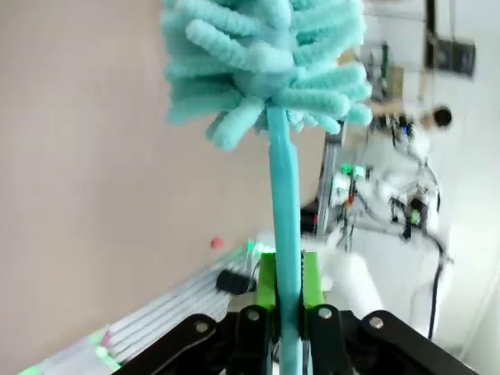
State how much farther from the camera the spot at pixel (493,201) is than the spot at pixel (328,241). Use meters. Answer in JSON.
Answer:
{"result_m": 0.65}
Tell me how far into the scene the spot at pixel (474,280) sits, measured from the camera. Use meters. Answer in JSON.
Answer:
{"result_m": 3.06}
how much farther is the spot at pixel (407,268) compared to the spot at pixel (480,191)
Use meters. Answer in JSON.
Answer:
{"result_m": 0.55}
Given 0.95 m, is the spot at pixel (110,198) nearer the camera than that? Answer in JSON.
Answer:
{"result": true}
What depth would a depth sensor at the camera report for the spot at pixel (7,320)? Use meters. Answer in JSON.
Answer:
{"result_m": 0.26}
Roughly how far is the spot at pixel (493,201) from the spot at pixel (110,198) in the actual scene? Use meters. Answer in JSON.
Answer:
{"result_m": 3.78}
